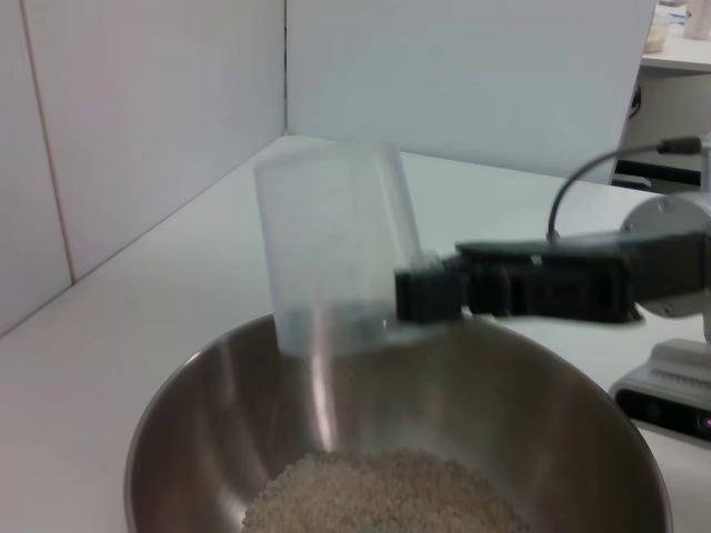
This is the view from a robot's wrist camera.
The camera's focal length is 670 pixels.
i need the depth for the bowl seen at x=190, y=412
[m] 0.322 meters.
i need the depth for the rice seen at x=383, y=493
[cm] 36.9 centimeters.
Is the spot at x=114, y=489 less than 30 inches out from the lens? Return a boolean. True
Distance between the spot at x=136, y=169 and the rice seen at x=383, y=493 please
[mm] 358 millimeters.
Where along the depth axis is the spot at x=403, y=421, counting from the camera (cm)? 39.6 centimeters.
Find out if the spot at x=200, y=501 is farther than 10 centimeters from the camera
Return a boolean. True
